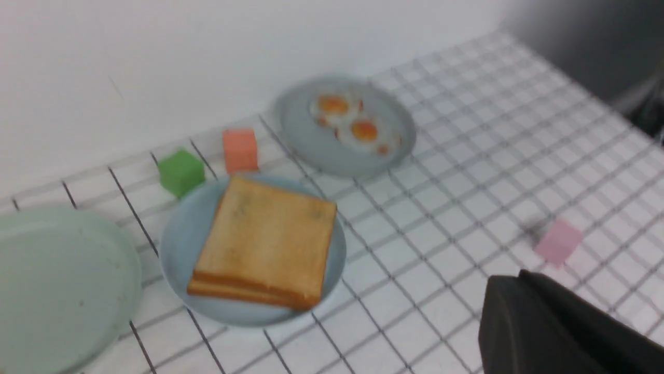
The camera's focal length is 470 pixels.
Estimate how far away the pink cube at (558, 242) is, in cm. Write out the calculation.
Actual size ≈ 4.9 cm
Edge pixels: (546, 260), (571, 226)
Apparent size = √((571 − 546)² + (260 − 226)²) = 42 px
Depth = focal length × actual size ÷ apparent size = 470 × 4.9 ÷ 42 = 54.8 cm
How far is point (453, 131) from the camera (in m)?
0.715
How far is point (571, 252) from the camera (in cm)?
53.4
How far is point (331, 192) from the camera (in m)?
0.582
